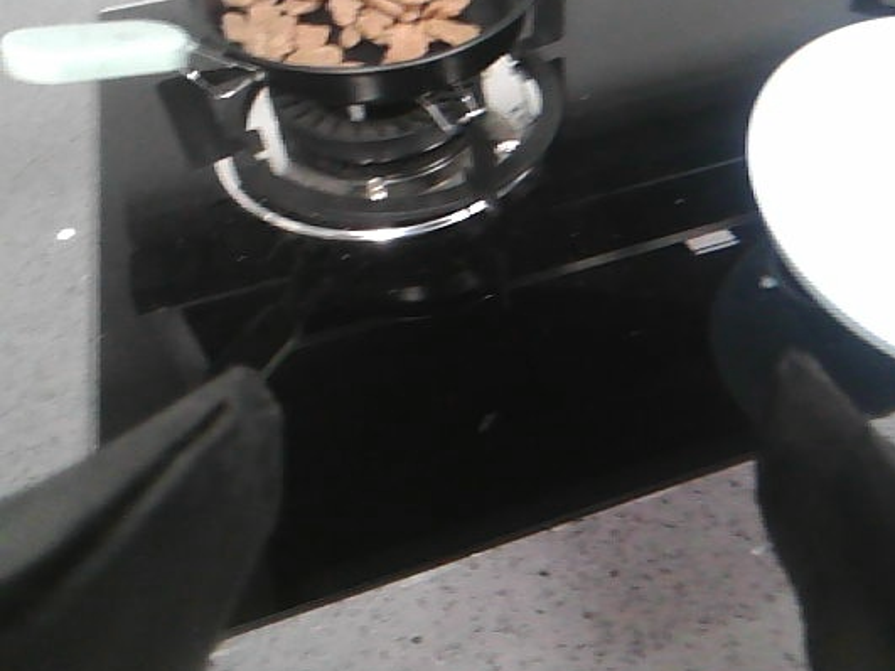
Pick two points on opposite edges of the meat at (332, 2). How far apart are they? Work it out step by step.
Physical span ≈ 12.0 cm
Endpoints: (223, 2), (471, 2)
Apparent span = 471 - 223 = 248 px
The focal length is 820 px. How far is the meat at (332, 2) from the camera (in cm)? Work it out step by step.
Distance from the camera = focal length × physical span / apparent span = 820 × 12.0 / 248 = 39.7 cm
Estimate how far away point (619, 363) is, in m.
0.344
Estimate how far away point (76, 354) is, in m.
0.357
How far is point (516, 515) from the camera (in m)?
0.302
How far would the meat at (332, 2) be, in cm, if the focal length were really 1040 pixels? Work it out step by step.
Distance from the camera = focal length × physical span / apparent span = 1040 × 12.0 / 248 = 50.3 cm
